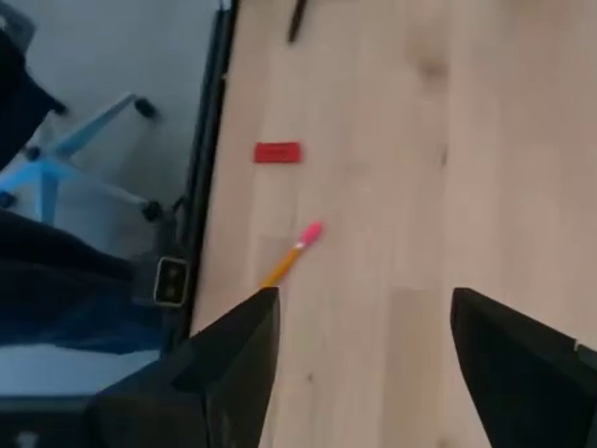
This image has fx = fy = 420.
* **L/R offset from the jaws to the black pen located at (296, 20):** left: 4.1 cm
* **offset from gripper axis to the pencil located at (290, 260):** left: 4.4 cm, then down: 11.1 cm
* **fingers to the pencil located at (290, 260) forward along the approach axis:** 27.2 cm
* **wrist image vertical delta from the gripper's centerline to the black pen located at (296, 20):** up: 11.1 cm
